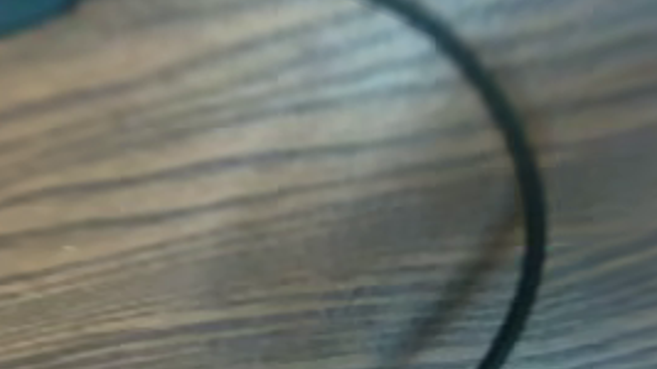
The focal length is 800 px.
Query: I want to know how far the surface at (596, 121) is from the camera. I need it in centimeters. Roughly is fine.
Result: 17 cm
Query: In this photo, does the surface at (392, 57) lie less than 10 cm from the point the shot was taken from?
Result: no
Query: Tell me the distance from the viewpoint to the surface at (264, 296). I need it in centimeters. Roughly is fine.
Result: 19 cm
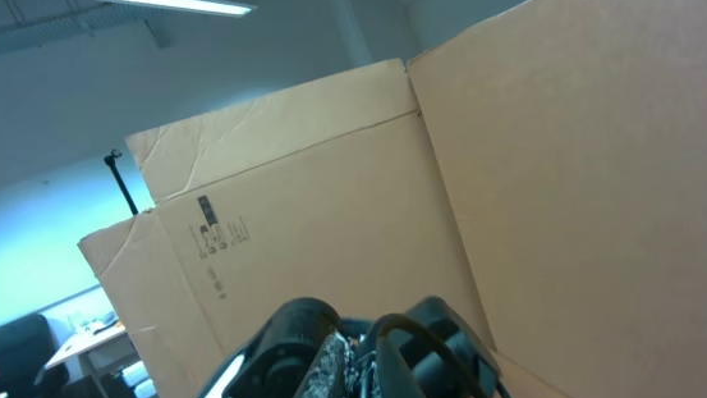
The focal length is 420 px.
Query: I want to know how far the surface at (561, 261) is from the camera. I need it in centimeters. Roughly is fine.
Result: 70 cm
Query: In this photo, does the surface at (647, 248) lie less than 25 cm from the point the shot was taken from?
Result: no
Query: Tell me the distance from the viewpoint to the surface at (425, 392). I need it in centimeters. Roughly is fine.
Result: 26 cm
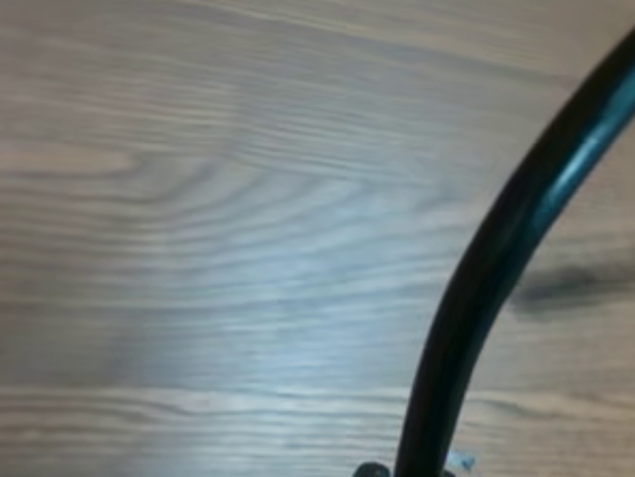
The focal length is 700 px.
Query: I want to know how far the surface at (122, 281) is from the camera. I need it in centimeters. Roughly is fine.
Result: 38 cm
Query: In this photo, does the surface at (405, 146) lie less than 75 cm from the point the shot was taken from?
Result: yes
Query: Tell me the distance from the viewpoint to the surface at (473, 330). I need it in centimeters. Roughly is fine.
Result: 8 cm
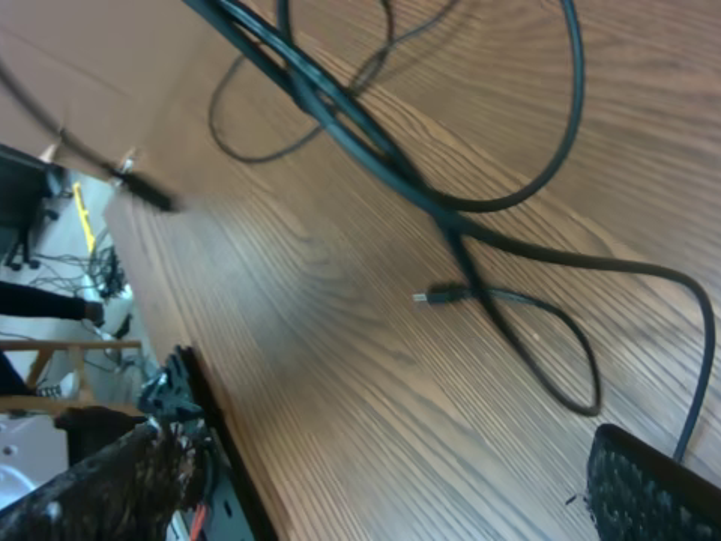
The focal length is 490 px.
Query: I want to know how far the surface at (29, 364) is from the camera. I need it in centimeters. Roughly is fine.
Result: 213 cm
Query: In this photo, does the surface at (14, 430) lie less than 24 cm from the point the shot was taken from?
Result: no
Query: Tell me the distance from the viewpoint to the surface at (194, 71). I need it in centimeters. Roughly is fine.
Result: 78 cm
